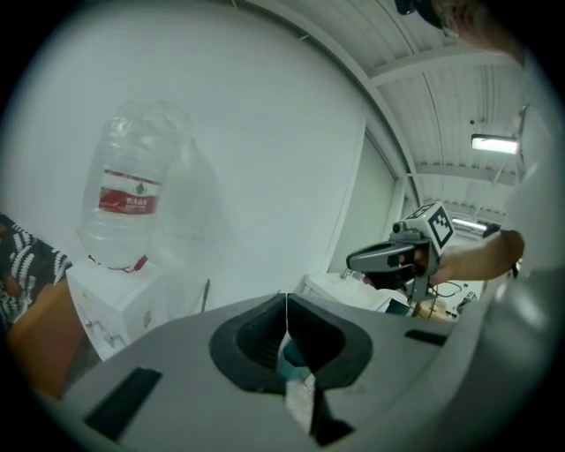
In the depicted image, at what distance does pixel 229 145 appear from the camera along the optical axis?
22.85 inches

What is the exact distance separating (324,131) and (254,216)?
2.581 ft

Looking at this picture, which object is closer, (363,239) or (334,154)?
(334,154)

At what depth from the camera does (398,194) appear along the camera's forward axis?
6.551 ft

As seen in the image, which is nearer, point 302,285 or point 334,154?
point 334,154

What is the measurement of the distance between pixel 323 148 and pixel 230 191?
2.294 feet

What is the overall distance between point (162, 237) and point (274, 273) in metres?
0.699

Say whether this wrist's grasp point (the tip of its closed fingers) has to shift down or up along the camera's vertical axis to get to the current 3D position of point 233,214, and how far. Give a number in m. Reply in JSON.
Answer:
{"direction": "up", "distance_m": 0.114}

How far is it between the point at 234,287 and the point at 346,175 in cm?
119.4

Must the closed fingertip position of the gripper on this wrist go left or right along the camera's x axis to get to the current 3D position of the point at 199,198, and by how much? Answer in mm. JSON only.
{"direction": "left", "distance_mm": 416}

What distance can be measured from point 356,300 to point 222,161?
1288mm

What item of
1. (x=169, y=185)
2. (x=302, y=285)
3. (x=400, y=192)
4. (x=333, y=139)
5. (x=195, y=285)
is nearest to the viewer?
(x=169, y=185)

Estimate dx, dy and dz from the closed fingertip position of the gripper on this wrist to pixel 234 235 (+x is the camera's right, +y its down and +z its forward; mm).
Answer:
(-280, 0, 588)

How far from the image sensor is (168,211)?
51.2cm

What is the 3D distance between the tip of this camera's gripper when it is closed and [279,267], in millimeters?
817

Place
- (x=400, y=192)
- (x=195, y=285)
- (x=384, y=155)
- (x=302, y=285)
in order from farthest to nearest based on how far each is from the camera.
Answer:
(x=400, y=192), (x=384, y=155), (x=302, y=285), (x=195, y=285)

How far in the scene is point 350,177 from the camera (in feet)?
3.460

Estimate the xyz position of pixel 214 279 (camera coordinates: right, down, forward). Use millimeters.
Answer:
(-407, 313, 688)

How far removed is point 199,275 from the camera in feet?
2.115

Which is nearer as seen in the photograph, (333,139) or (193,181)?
(193,181)

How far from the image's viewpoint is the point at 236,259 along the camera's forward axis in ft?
2.393

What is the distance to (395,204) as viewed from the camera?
2.012 metres

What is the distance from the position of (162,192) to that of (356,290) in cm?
153.5

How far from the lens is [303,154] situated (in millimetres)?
784

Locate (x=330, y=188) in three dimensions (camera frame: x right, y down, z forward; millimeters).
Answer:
(351, -282, 959)

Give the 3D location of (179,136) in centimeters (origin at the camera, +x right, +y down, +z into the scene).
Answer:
(-49.1, -41.9, 45.7)

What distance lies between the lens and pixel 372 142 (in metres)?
1.380
